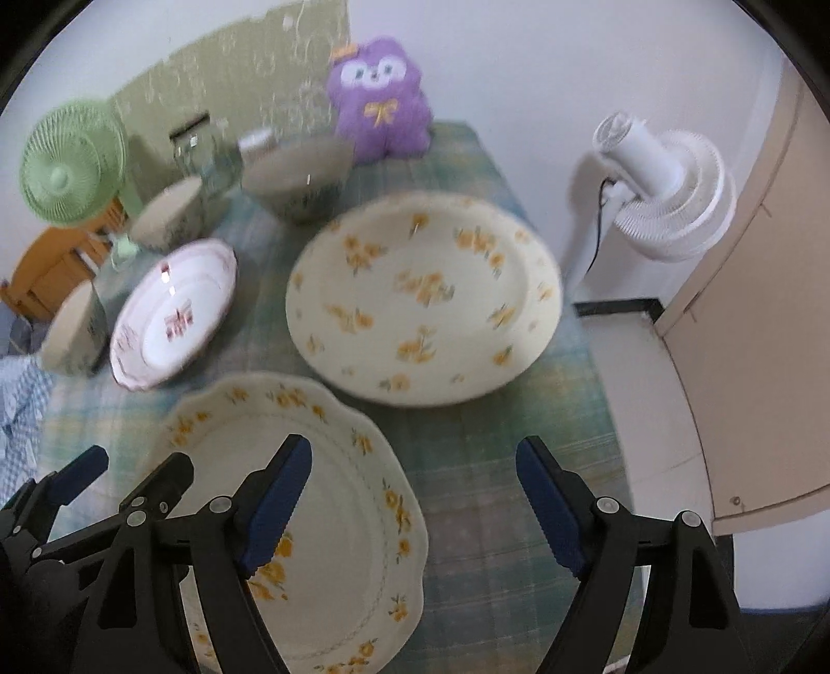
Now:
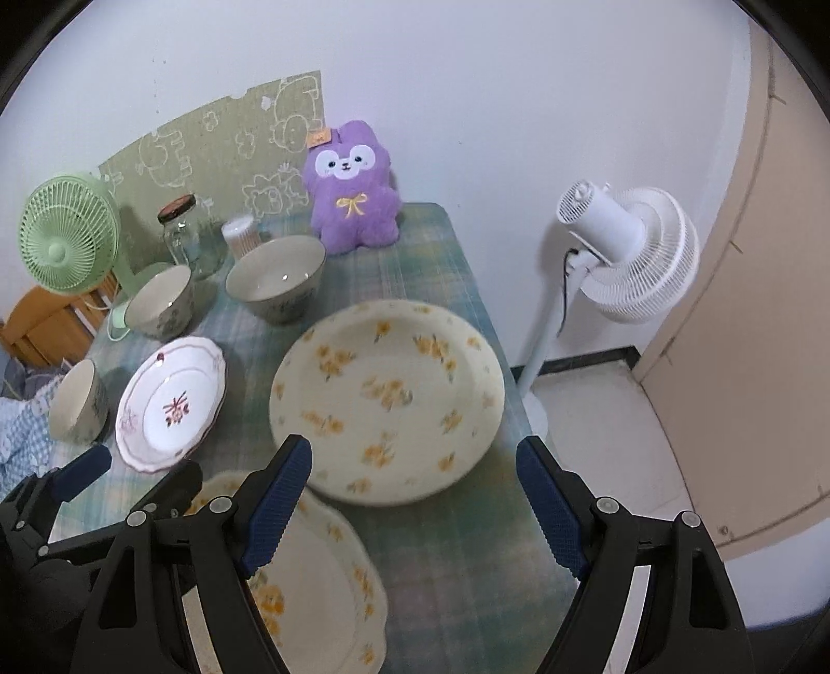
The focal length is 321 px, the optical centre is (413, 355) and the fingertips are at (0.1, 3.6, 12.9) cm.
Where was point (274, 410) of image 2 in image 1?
[291, 304]
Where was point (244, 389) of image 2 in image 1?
[257, 291]
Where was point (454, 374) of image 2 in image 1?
[502, 268]
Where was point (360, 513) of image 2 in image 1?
[394, 415]
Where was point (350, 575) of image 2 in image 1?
[381, 500]
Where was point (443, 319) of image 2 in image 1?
[487, 213]
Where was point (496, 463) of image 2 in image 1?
[551, 371]
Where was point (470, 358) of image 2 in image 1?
[520, 252]
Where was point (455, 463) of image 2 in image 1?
[511, 358]
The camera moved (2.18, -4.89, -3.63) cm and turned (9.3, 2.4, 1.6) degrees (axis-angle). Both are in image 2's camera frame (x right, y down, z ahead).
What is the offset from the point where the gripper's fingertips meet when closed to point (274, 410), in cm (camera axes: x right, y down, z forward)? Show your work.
Same point in image 1: (291, 304)
Lens distortion: too large to triangulate
Estimated depth ~ 26.0 cm
Right of the camera ~ -12.2 cm
Down from the camera ~ 4.9 cm
Offset = (right, down, depth) - fingertips = (-12.2, 4.9, 26.0) - (0.1, 3.6, 12.9) = (-12.3, 1.3, 13.1) cm
Between the fingers? no
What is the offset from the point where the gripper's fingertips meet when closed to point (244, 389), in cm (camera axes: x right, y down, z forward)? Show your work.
Same point in image 1: (257, 291)
Lens distortion: too large to triangulate
Estimated depth ~ 31.2 cm
Right of the camera ~ -18.3 cm
Down from the camera ~ 3.7 cm
Offset = (right, down, depth) - fingertips = (-18.3, 3.7, 31.2) - (0.1, 3.6, 12.9) = (-18.4, 0.1, 18.3) cm
Between the fingers? no
